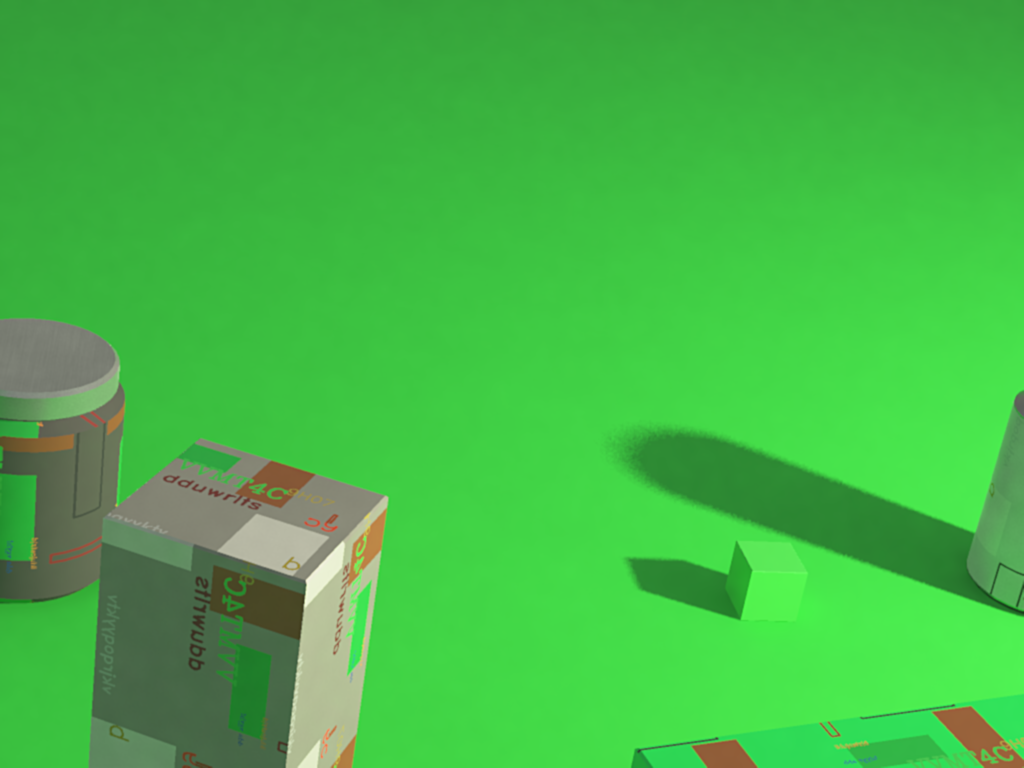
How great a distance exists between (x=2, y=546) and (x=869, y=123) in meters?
1.152

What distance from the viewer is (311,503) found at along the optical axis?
612mm

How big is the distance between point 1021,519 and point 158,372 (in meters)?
0.501

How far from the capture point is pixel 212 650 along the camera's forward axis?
591mm

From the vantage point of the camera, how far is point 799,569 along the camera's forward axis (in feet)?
3.150

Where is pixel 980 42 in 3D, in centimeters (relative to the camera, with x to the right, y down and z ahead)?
(54.0, -39.3, 216.8)

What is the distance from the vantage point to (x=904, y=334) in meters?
1.342

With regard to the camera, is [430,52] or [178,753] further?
[430,52]

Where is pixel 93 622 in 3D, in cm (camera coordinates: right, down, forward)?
(-19.6, 11.1, 88.0)

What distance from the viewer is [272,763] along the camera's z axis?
0.600 meters

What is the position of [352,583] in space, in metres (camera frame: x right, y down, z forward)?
(-0.052, 0.065, 0.613)

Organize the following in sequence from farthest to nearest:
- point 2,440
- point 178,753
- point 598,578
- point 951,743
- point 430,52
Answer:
point 430,52
point 598,578
point 2,440
point 178,753
point 951,743

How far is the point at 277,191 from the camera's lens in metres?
1.415

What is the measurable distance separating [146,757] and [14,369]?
289 millimetres

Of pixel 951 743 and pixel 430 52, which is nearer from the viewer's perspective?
pixel 951 743

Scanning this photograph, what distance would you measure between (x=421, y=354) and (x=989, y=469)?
1.186 feet

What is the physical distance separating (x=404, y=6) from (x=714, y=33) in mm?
340

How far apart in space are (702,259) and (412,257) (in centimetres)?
22.9

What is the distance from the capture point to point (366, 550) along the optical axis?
617mm

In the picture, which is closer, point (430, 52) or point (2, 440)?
point (2, 440)

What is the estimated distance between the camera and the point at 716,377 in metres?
1.229

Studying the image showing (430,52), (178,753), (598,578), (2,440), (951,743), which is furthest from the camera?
(430,52)

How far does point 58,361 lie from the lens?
867 millimetres
